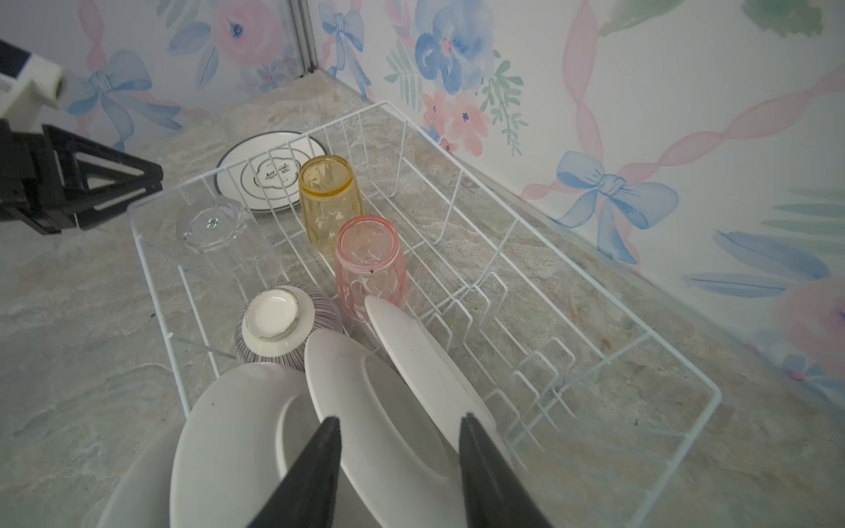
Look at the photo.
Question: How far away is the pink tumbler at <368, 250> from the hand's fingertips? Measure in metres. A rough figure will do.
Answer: 0.20m.

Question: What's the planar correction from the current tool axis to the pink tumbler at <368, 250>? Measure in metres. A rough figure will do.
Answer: 0.03m to the left, 0.03m down.

